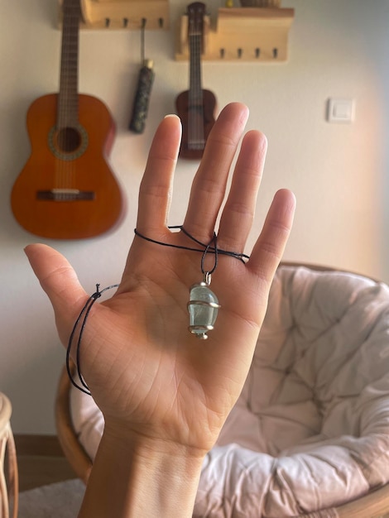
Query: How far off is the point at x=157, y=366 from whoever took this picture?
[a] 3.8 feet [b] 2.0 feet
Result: [a] 3.8 feet
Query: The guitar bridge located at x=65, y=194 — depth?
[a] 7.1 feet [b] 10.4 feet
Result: [a] 7.1 feet
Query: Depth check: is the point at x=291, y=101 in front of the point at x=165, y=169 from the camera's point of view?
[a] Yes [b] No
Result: [b] No
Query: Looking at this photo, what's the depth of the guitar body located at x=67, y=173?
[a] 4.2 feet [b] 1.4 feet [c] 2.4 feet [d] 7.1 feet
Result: [d] 7.1 feet
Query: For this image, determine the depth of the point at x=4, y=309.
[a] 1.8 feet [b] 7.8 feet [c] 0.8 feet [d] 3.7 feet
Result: [b] 7.8 feet
